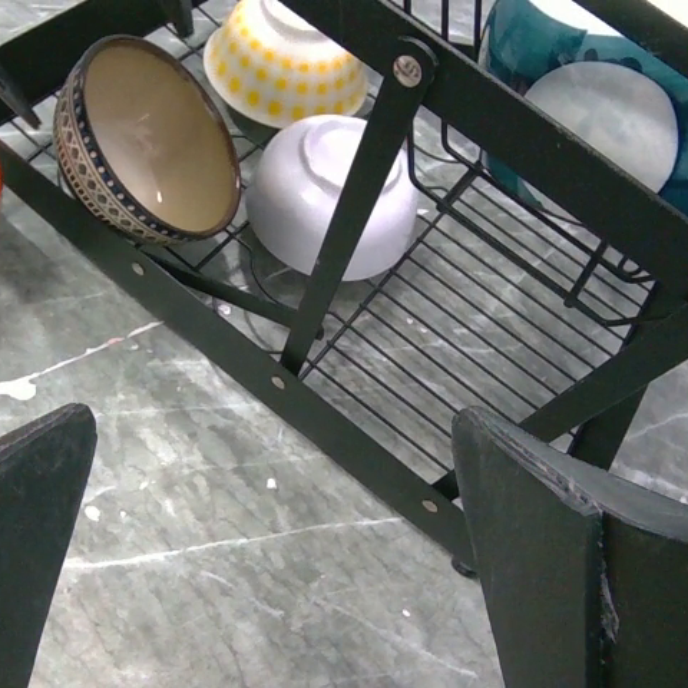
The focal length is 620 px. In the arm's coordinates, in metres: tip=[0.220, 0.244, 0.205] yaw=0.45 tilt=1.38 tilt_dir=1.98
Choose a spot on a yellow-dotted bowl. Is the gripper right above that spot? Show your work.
Yellow-dotted bowl: pixel (283, 72)
Spot straight below the gripper: (212, 560)
Offset right in the picture ≈ 0.021 m
Offset up in the picture ≈ 0.299 m
Picture right, in the arm's axes = (cos(yaw), sin(yaw)) = (cos(0.45), sin(0.45)) = (0.900, 0.435)
Picture up, in the arm's axes = (-sin(yaw), cos(yaw)) = (-0.435, 0.900)
Move = offset right · picture right + offset up · picture up = 0.021 · (0.900, 0.435) + 0.299 · (-0.435, 0.900) = (-0.111, 0.278) m
New position = tip + move = (0.220, 0.244) + (-0.111, 0.278) = (0.109, 0.522) m
Length of the move = √((-0.111)² + 0.278²) = 0.299 m
Lined up (within 0.02 m)? 0.299 ≥ 0.02, so no
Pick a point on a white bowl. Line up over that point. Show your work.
White bowl: pixel (308, 154)
Spot straight below the gripper: (212, 560)
Offset right in the picture ≈ 0.035 m
Offset up in the picture ≈ 0.210 m
Picture right, in the arm's axes = (cos(yaw), sin(yaw)) = (cos(0.45), sin(0.45)) = (0.900, 0.435)
Picture up, in the arm's axes = (-sin(yaw), cos(yaw)) = (-0.435, 0.900)
Move = offset right · picture right + offset up · picture up = 0.035 · (0.900, 0.435) + 0.210 · (-0.435, 0.900) = (-0.060, 0.204) m
New position = tip + move = (0.220, 0.244) + (-0.060, 0.204) = (0.160, 0.448) m
Length of the move = √((-0.060)² + 0.204²) = 0.213 m
Already lined up (within 0.02 m)? 0.213 ≥ 0.02, so no
